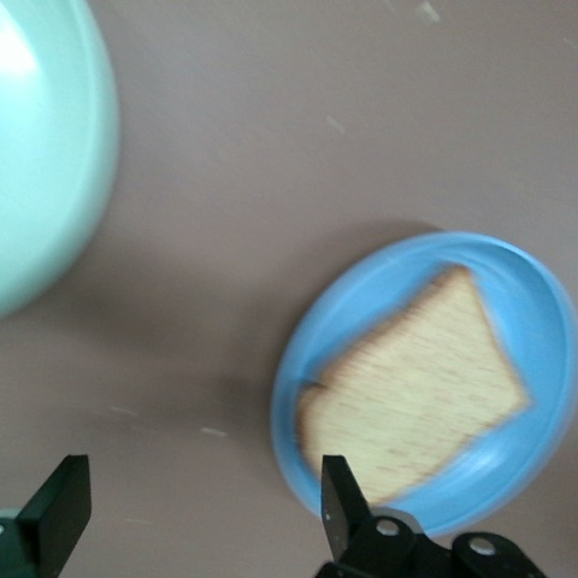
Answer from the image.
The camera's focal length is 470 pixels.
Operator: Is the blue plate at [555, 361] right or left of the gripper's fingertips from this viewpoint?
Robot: right
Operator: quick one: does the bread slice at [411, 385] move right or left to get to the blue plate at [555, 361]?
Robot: right
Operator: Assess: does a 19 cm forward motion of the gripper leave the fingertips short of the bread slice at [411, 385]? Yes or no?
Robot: no
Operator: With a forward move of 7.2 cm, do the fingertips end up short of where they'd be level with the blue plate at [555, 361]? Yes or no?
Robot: yes
